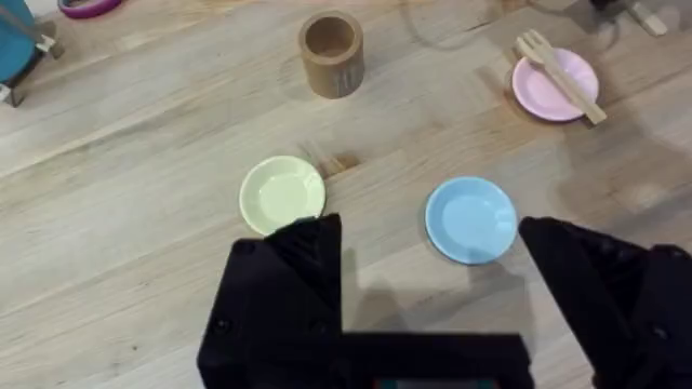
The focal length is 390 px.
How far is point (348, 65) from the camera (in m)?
0.356
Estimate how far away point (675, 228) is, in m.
0.345
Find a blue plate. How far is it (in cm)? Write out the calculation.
Location: (470, 219)
Opposite edges: (470, 176), (470, 264)
Span in pixels = 264 - 176 = 88 px
True span ~ 7.9 cm
Depth = focal length * true span / span in pixels = 390 * 7.9 / 88 = 35.0 cm
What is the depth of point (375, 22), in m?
0.423
